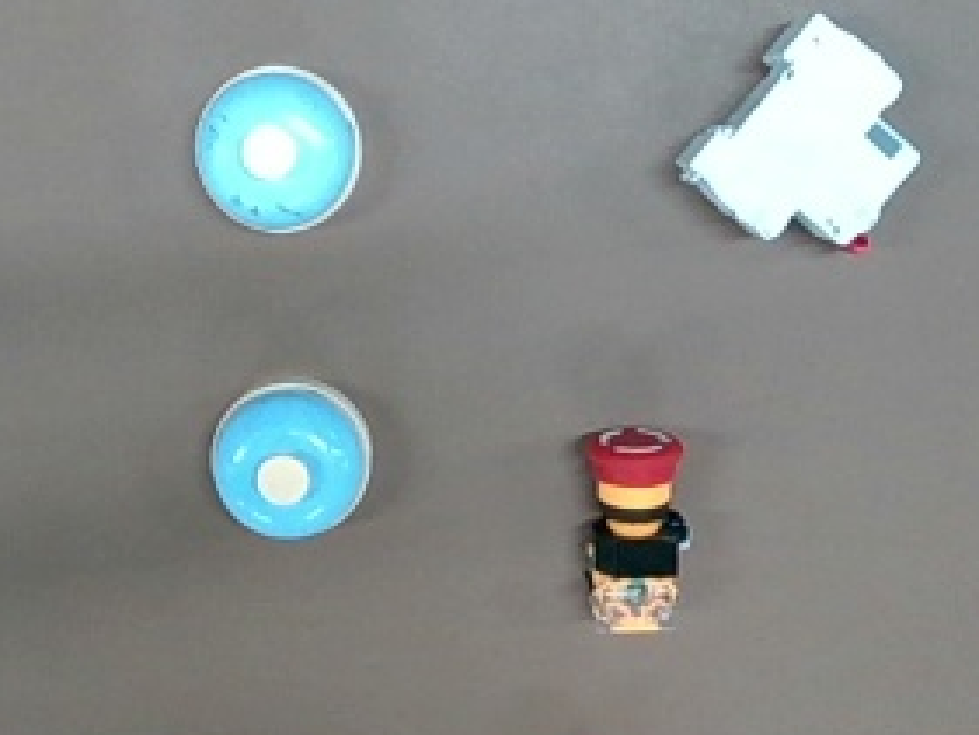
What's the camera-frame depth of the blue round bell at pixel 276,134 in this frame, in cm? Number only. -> 49.1
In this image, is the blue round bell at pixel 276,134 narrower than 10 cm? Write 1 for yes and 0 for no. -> 1
